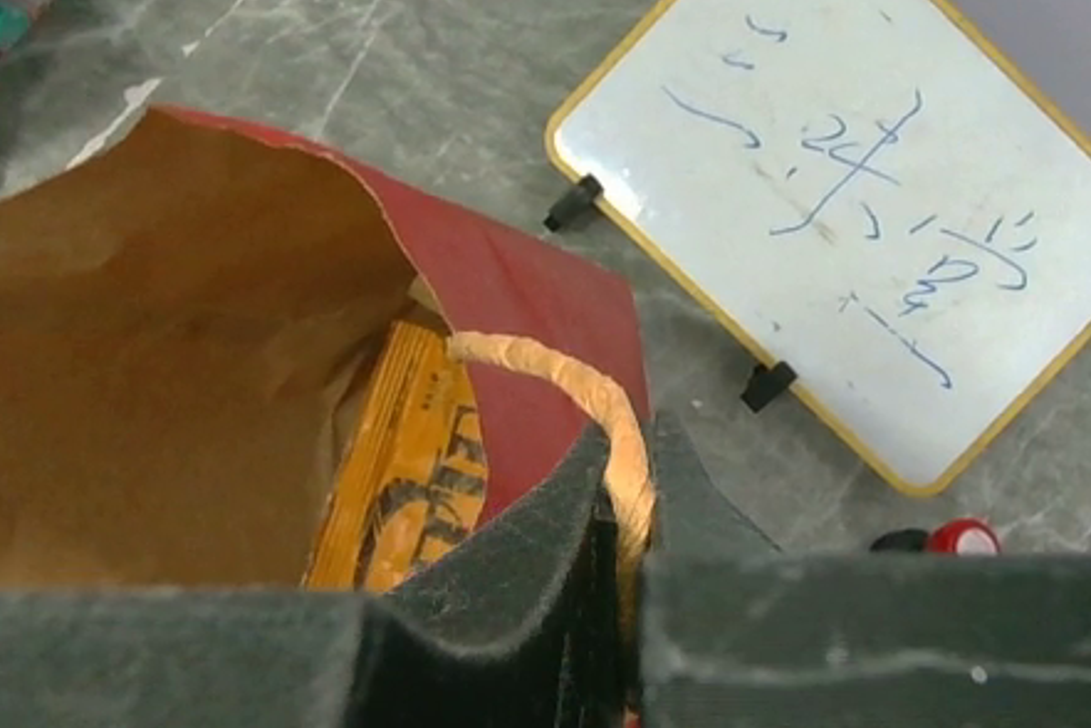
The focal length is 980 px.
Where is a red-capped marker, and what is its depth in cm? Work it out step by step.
Position in the image: (961, 531)
Edges: (931, 536), (995, 536)
Apparent size = 995 - 931 = 64 px
Physical size ≈ 3.2 cm
Depth = focal length × physical size / apparent size = 980 × 3.2 / 64 = 49.0 cm
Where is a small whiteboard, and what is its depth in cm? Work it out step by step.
Position in the image: (805, 134)
Edges: (725, 326), (991, 49)
Apparent size = √((991 - 725)² + (326 - 49)²) = 384 px
Physical size ≈ 20.9 cm
Depth = focal length × physical size / apparent size = 980 × 20.9 / 384 = 53.3 cm
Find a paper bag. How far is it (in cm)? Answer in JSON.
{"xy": [124, 362], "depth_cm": 34.5}
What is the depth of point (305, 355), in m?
0.41
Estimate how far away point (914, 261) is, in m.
0.54
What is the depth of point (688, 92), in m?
0.53
